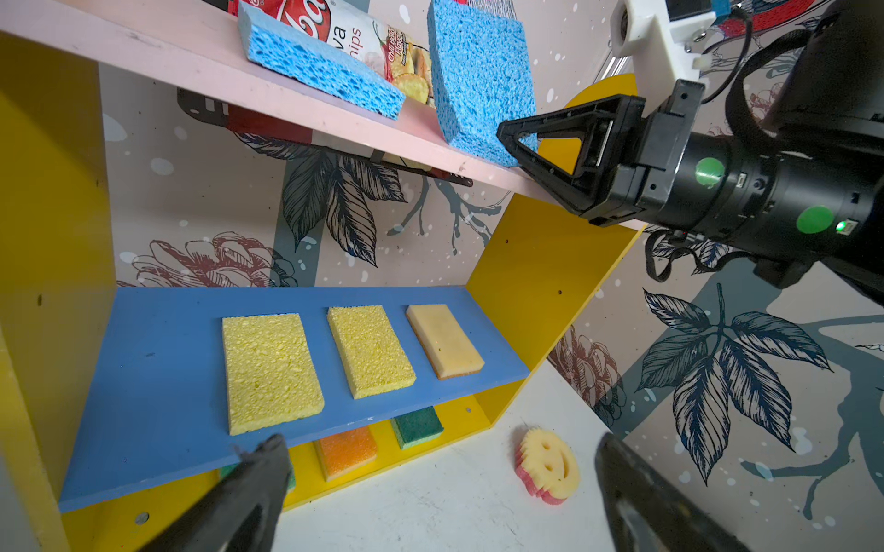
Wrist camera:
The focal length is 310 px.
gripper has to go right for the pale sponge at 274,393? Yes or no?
No
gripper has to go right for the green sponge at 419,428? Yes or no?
No
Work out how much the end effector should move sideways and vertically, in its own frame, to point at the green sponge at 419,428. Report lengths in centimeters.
2.8 left, then 32.3 down
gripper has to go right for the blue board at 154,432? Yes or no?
No
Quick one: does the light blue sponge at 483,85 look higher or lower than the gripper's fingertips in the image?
Higher
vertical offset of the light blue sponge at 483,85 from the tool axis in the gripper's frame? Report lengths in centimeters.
9.8 up
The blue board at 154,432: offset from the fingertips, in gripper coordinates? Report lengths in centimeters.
22.0 left, then 12.6 down, then 10.4 forward
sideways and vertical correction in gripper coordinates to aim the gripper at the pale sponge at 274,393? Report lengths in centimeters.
15.0 left, then 13.7 down
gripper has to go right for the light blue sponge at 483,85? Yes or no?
Yes
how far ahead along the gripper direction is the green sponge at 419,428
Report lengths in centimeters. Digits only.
25.7
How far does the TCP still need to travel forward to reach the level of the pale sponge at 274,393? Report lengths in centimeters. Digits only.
14.8
